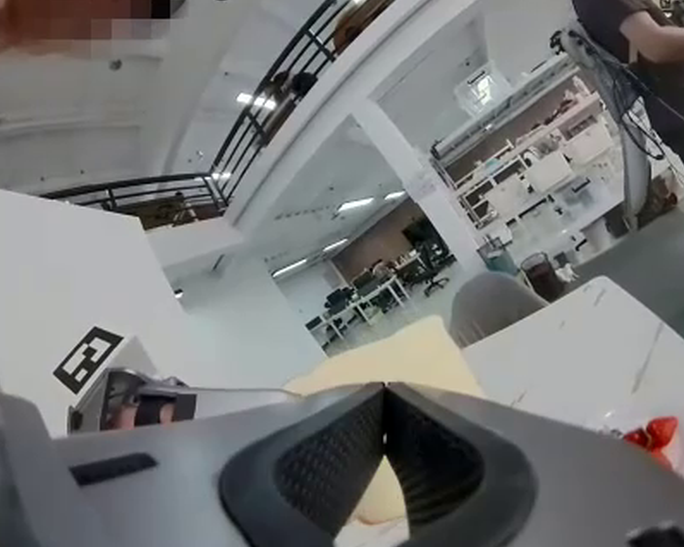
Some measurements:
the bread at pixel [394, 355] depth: 0.18 metres
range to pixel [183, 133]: 3.99 metres
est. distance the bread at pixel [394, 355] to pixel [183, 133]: 5.39 metres
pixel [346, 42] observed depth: 2.26 metres
